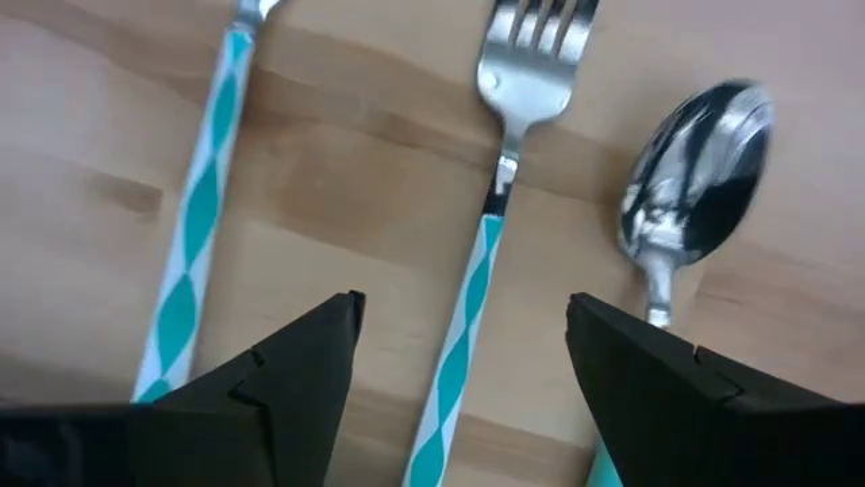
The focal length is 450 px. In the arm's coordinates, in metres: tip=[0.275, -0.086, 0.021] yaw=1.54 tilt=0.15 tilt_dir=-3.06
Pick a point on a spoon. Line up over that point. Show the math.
Spoon: at (698, 171)
Going straight down, the gripper lands at: (468, 280)
Gap right in the image ≈ 0.064 m
Gap up in the image ≈ 0.035 m
Image right, in the arm's axes = (cos(yaw), sin(yaw)) = (cos(1.54), sin(1.54)) = (0.031, 1.000)
Image up, in the arm's axes = (-sin(yaw), cos(yaw)) = (-1.000, 0.031)
Move = gap right × image right + gap up × image up = 0.064 × (0.031, 1.000) + 0.035 × (-1.000, 0.031) = (-0.033, 0.065) m
New position = tip + move = (0.275, -0.086) + (-0.033, 0.065) = (0.242, -0.021) m
Distance to move = √((-0.033)² + 0.065²) = 0.073 m
Lined up before moving (within 0.02 m)? 0.073 ≥ 0.02, so no
